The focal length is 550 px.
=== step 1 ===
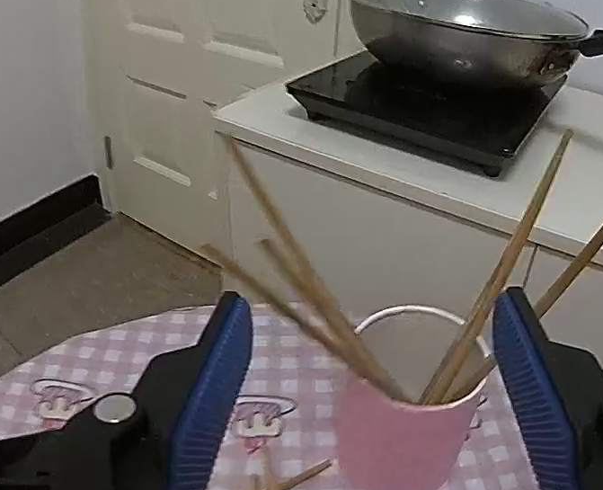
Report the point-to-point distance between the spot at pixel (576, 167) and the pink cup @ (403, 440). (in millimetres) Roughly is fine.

446 millimeters

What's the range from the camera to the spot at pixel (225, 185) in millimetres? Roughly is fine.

702 millimeters

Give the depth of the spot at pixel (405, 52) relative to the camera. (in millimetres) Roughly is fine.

608 millimeters

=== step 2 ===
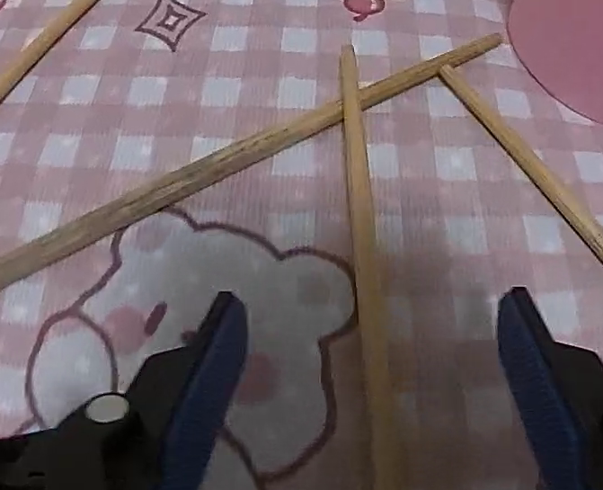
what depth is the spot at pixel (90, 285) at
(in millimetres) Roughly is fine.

140 millimeters

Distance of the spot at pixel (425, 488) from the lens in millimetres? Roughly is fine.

121 millimeters

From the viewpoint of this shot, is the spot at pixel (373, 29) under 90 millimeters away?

No

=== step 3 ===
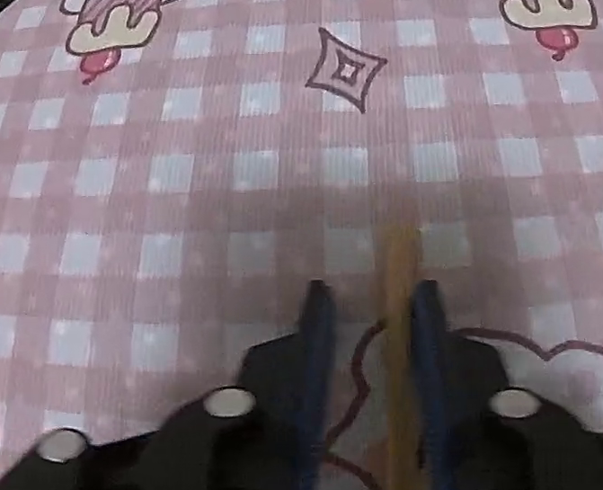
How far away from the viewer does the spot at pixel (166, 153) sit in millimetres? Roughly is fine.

155 millimeters

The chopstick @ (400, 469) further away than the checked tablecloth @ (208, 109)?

No

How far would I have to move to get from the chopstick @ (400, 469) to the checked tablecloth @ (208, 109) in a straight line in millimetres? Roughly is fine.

111 millimeters

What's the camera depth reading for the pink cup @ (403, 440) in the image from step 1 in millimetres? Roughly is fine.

292 millimeters

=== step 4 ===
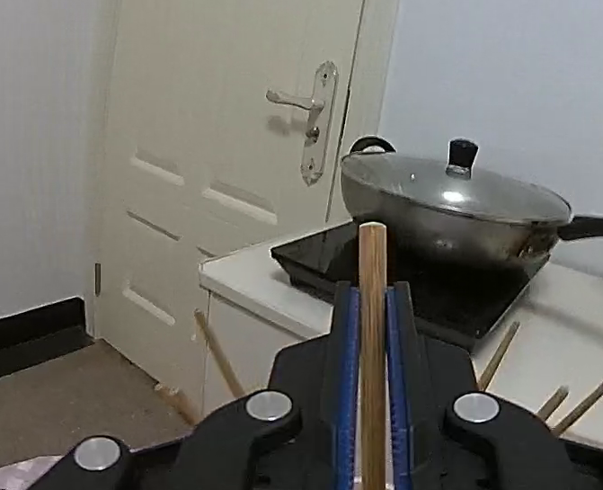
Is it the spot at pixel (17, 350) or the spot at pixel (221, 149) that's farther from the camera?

The spot at pixel (17, 350)

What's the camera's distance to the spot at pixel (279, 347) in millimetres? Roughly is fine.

644 millimeters

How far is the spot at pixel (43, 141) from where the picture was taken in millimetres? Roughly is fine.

1540 millimeters

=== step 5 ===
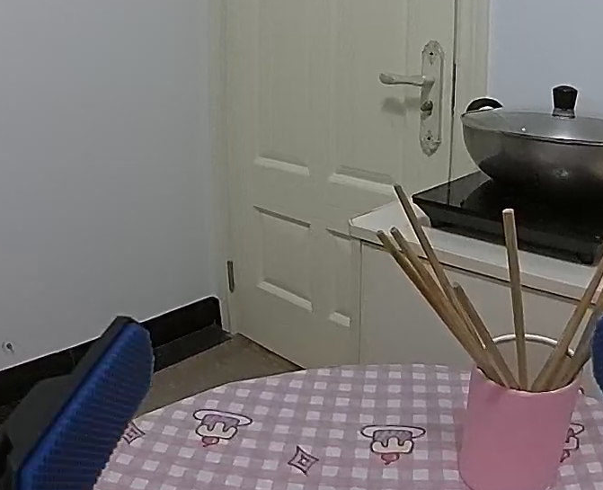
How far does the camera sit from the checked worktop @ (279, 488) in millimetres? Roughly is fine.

410 millimeters

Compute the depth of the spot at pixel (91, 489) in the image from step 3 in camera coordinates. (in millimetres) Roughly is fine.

71 millimeters

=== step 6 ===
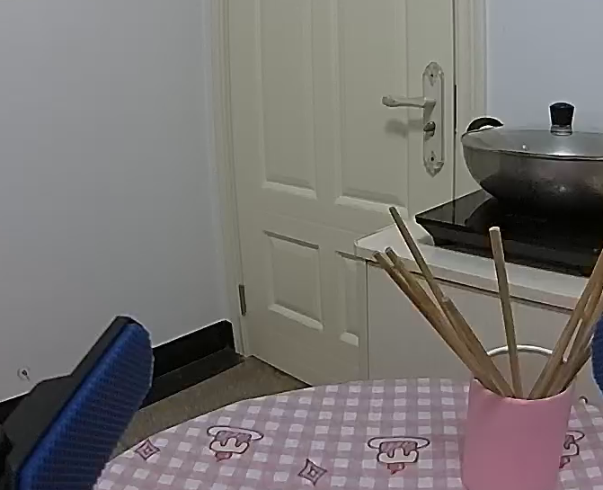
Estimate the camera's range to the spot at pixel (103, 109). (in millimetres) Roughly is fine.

1573 millimeters

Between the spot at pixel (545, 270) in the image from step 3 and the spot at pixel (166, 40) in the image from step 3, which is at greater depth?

The spot at pixel (166, 40) in the image from step 3

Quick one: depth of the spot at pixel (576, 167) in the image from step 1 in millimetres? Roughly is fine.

592 millimeters

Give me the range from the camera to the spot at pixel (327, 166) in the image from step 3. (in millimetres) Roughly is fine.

148 millimeters

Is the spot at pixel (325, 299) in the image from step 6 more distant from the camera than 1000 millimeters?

Yes

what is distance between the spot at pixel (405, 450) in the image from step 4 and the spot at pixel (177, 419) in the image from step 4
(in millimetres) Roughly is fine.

1587 millimeters

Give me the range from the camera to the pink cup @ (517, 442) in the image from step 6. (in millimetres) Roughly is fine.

367 millimeters

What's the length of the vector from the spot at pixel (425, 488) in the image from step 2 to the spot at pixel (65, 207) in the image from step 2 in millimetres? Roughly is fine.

120 millimeters

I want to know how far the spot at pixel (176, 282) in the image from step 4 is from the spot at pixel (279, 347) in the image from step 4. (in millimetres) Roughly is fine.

937 millimeters

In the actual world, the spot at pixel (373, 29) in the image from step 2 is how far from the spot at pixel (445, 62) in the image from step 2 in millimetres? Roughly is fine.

29 millimeters

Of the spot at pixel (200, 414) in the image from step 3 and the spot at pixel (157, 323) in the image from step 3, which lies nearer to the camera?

The spot at pixel (200, 414) in the image from step 3

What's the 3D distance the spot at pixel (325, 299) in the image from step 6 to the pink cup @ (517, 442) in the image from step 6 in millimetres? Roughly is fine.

1297 millimeters

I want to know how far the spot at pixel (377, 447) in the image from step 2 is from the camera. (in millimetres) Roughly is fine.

124 millimeters

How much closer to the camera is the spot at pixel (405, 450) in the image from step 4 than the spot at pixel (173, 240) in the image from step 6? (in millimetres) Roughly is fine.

1767 millimeters

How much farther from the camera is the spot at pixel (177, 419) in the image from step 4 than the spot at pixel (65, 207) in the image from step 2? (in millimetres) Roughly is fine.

1392 millimeters

